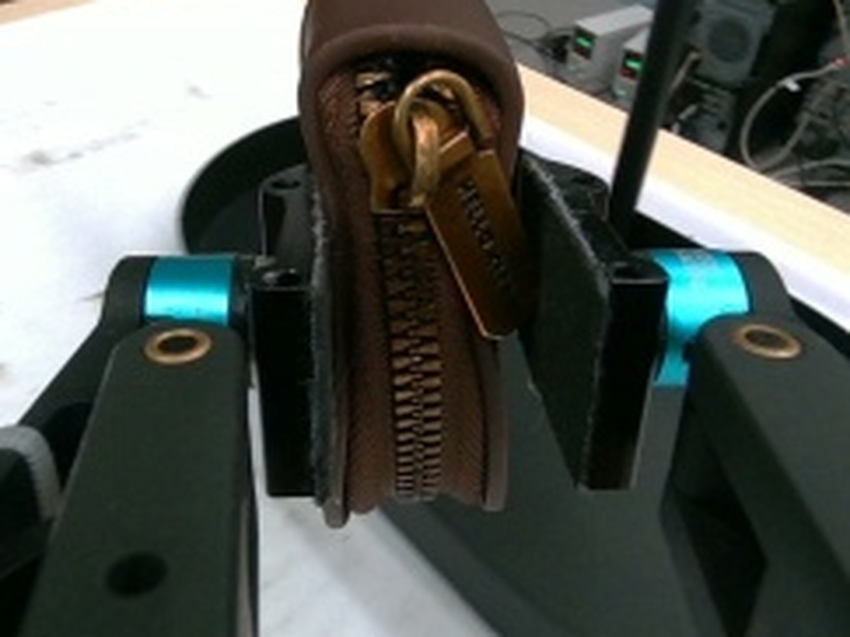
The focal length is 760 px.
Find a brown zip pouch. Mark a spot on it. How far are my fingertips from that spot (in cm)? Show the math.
Where the fingertips would meet: at (426, 312), depth ~ 11.2 cm
Brown zip pouch: at (411, 85), depth ~ 9.8 cm
Forward = object depth - fingertip depth = 9.8 - 11.2 = -1.4 cm
Right of the fingertips ~ -0.3 cm
Down from the fingertips ~ -3.0 cm
Total distance = sqrt(forward**2 + right**2 + down**2) = sqrt((-1.4)**2 + (-0.3)**2 + (-3.0)**2) = 3.3 cm
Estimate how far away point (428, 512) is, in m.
0.21
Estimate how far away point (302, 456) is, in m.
0.09
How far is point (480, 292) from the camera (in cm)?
10.2
